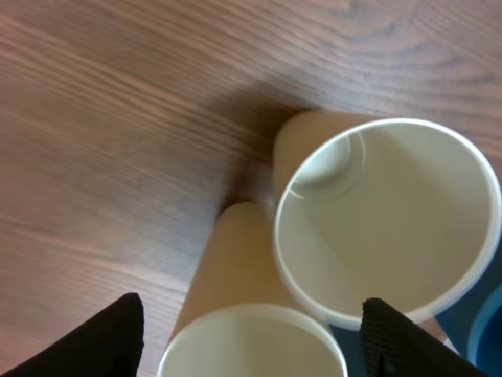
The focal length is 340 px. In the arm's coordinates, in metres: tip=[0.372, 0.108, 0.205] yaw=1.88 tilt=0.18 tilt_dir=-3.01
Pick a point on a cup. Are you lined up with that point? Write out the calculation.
Cup: at (390, 214)
Going straight down, the gripper lands at: (246, 162)
Gap right in the picture: about 0.090 m
Gap up in the picture: about -0.014 m
Picture right, in the arm's axes = (cos(yaw), sin(yaw)) = (cos(1.88), sin(1.88)) = (-0.304, 0.953)
Picture up, in the arm's axes = (-sin(yaw), cos(yaw)) = (-0.953, -0.304)
Move = gap right * picture right + gap up * picture up = 0.090 * (-0.304, 0.953) + (-0.014) * (-0.953, -0.304) = (-0.014, 0.090) m
Target = tip + move = (0.372, 0.108) + (-0.014, 0.090) = (0.358, 0.198) m
Length of the move = sqrt((-0.014)^2 + 0.090^2) = 0.091 m
Lined up (within 0.02 m)? 0.091 >= 0.02, so no
